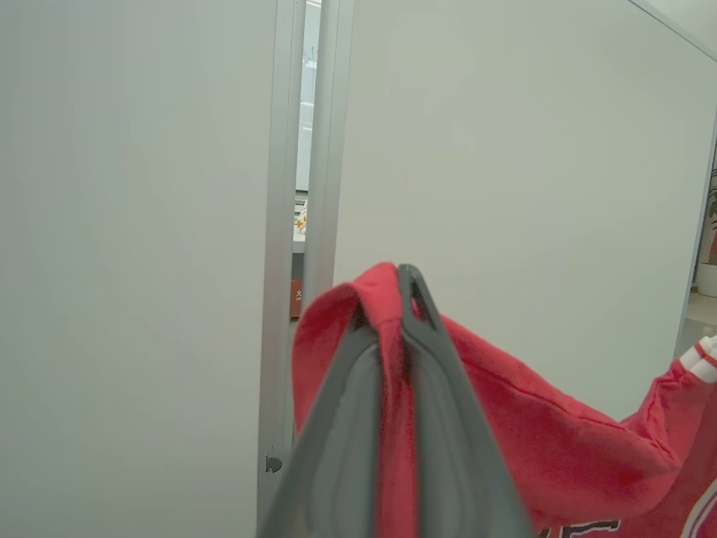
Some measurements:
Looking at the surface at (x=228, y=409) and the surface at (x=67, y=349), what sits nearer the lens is the surface at (x=67, y=349).
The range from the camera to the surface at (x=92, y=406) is 0.379 m.
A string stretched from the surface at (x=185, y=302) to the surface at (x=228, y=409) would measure 0.137 m.
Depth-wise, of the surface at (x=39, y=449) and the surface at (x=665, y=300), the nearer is the surface at (x=39, y=449).
